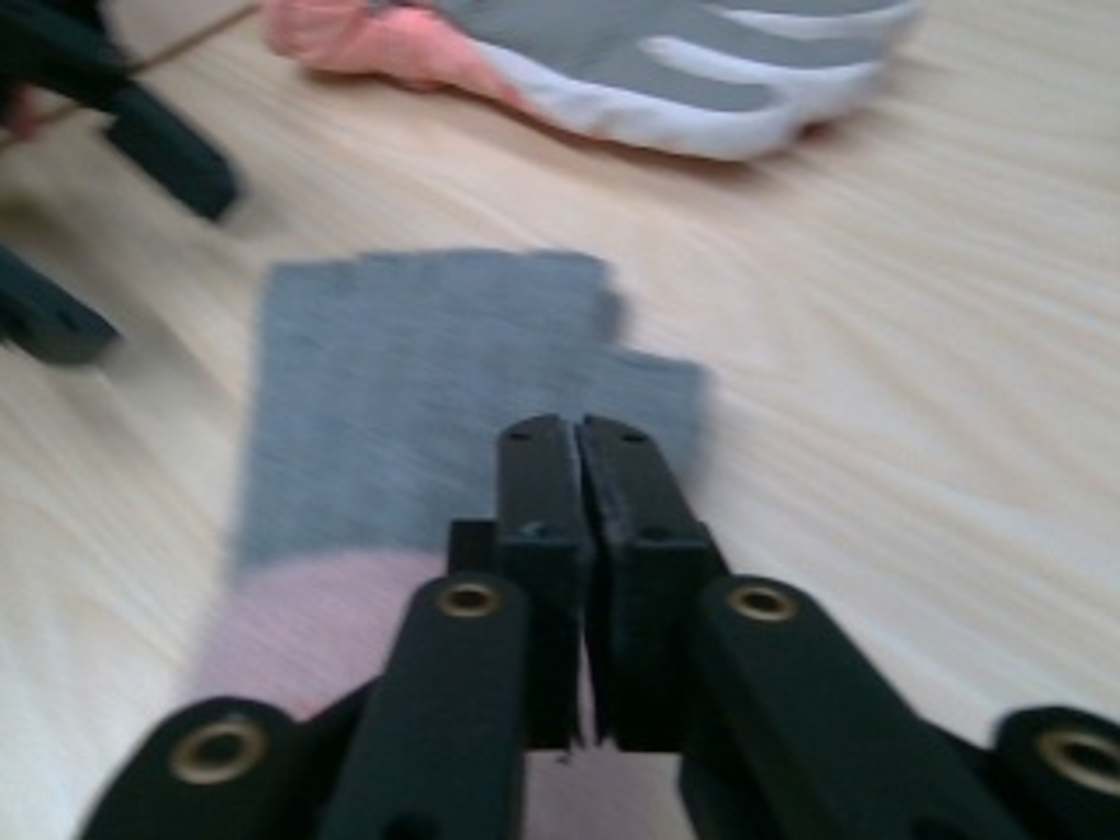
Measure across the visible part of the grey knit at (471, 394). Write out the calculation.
Physical span ~ 11.5 cm
Edge pixels: (255, 415), (701, 372)
Span in pixels = sqrt((701 - 255)**2 + (415 - 372)**2) = 448 px
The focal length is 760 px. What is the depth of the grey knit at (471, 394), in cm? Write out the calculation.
Distance from the camera = focal length * physical span / span in pixels = 760 * 11.5 / 448 = 19.5 cm
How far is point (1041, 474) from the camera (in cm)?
17.2
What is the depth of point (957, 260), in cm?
20.9
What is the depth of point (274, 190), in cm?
26.0
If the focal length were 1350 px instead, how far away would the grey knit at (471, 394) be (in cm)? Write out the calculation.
Distance from the camera = focal length * physical span / span in pixels = 1350 * 11.5 / 448 = 34.7 cm
